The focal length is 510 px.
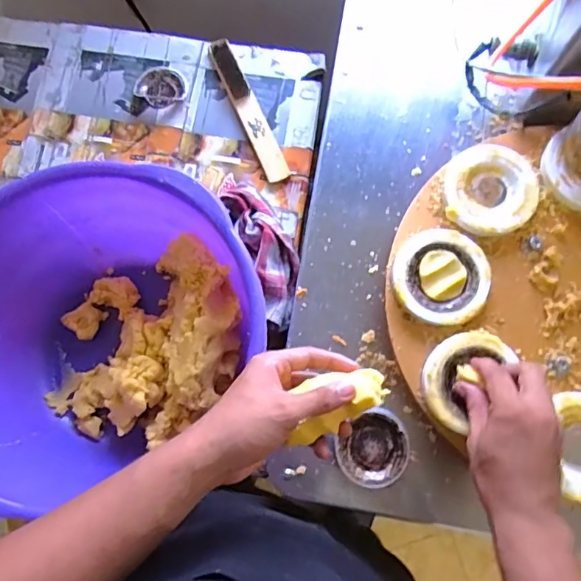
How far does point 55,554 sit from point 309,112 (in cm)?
59.2

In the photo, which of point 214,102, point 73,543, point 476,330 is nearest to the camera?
point 73,543

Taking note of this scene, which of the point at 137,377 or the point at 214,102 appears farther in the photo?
the point at 214,102

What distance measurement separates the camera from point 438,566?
4.119 ft

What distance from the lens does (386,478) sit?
528 mm

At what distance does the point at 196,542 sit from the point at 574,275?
0.46 m

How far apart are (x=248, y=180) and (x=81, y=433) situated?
38.5cm

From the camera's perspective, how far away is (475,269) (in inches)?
21.06

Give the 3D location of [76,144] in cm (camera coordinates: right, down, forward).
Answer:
(-29.6, -20.1, 71.0)

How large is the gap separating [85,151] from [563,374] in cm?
65.5

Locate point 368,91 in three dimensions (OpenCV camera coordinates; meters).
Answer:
(0.098, -0.252, 0.650)

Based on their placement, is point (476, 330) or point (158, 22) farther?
point (158, 22)

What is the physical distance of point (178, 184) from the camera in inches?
20.77

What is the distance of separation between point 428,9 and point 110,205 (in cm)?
47.3

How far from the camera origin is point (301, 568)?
42.0 centimetres

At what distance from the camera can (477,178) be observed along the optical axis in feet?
1.84

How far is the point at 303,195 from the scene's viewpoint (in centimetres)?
69.1

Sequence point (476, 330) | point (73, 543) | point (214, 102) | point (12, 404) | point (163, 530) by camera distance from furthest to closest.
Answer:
1. point (214, 102)
2. point (12, 404)
3. point (476, 330)
4. point (163, 530)
5. point (73, 543)

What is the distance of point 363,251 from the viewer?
2.009ft

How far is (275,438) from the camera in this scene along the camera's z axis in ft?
1.30

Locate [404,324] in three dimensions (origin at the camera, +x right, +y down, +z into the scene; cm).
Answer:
(12.0, 3.5, 54.1)

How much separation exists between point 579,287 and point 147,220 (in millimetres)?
491

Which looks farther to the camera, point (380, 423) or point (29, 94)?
point (29, 94)
